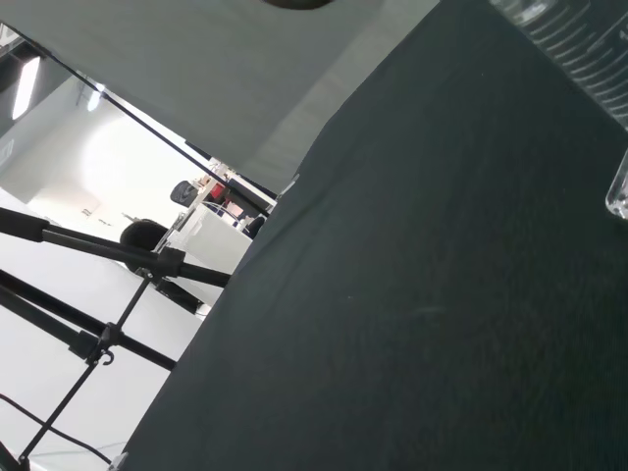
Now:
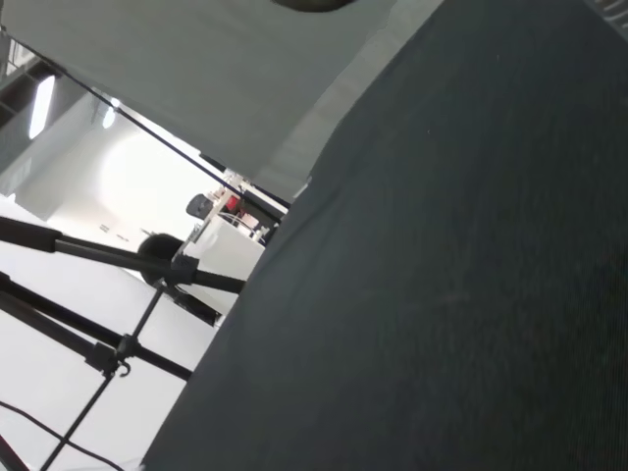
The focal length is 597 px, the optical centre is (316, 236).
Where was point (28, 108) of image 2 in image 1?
[12, 88]
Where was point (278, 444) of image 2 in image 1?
[260, 439]
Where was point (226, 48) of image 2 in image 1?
[216, 38]
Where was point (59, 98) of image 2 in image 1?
[43, 80]
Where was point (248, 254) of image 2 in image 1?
[232, 244]
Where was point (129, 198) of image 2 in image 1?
[112, 183]
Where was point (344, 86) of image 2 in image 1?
[333, 81]
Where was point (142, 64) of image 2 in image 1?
[131, 50]
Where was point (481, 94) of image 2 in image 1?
[463, 112]
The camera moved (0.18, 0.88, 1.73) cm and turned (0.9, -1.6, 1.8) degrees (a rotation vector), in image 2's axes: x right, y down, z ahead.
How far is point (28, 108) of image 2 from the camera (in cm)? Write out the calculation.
Match in image 1: (12, 88)
Lens distortion: small
Without the rotation = (12, 88) rotated by (-0.9, 1.6, -1.8) degrees = (30, 109)
Parallax in x = 30 - 28 = 2 px, too small to triangulate
Estimated depth ≈ 674.1 cm
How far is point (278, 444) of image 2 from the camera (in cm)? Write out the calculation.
Match in image 1: (260, 439)
Lens distortion: small
Without the rotation = (260, 439) rotated by (-0.9, 1.6, -1.8) degrees = (283, 450)
Parallax in y = 450 - 444 = 6 px, too small to triangulate
Estimated depth ≈ 28.9 cm
